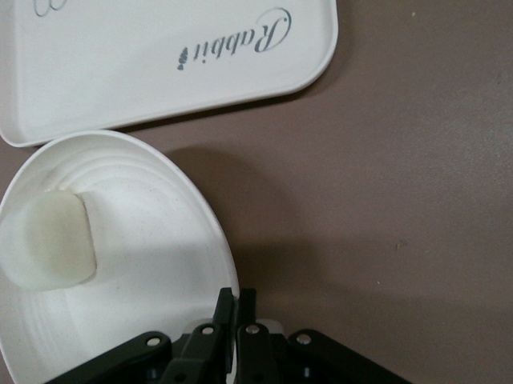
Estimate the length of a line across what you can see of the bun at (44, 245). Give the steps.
Physical size: about 5.9 cm
Endpoints: (35, 196), (53, 289)
Size in pixels = sqrt((53 - 35)^2 + (289 - 196)^2) = 95 px
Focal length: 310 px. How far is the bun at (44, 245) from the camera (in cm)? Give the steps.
Depth = focal length * physical size / size in pixels = 310 * 5.9 / 95 = 19.3 cm
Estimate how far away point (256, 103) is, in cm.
20.7
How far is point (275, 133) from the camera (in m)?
0.201
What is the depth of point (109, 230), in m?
0.211
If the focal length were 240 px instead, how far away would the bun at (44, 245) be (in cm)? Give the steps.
Depth = focal length * physical size / size in pixels = 240 * 5.9 / 95 = 14.9 cm
